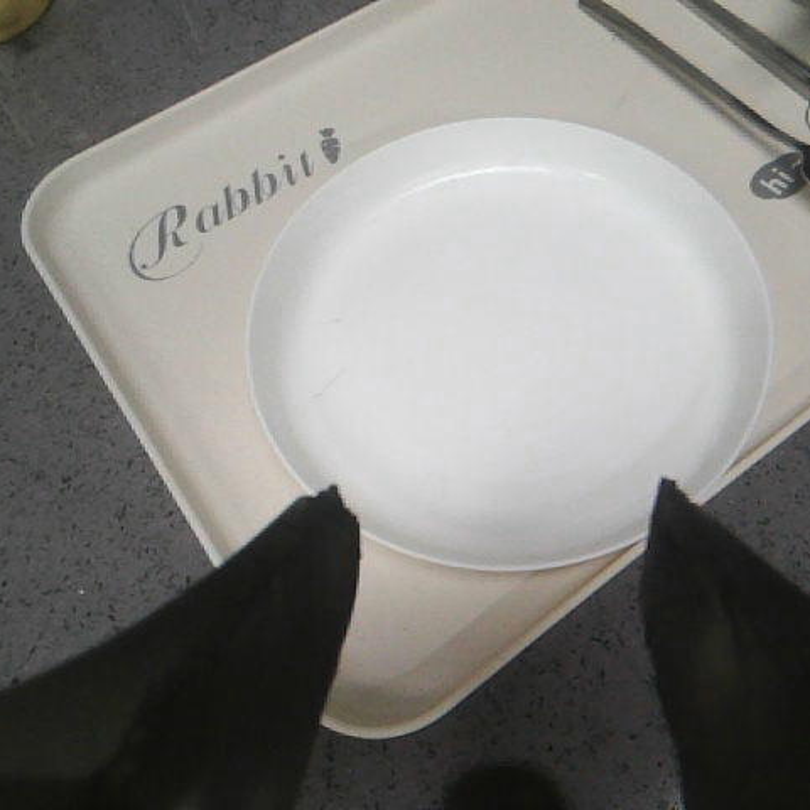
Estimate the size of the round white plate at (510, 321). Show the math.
True size ≈ 18.2 cm
Opposite edges: (250, 344), (770, 344)
Apparent size = 770 − 250 = 520 px
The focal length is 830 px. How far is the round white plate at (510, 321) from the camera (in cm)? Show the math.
Depth = focal length × true size / apparent size = 830 × 18.2 / 520 = 29.1 cm
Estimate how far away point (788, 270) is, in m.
0.317
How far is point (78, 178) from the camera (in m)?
0.344
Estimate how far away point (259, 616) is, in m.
0.087
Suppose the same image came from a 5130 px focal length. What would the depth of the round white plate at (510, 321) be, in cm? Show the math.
Depth = focal length × true size / apparent size = 5130 × 18.2 / 520 = 179.6 cm
